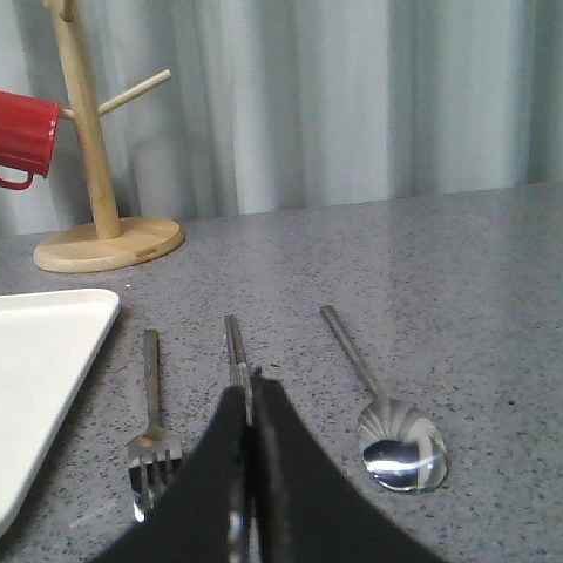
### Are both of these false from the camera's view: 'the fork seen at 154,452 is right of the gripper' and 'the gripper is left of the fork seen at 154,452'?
yes

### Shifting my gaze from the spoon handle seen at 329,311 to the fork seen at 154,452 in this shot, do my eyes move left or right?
left

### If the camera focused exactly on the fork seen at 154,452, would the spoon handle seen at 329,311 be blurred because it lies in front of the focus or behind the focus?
behind the focus

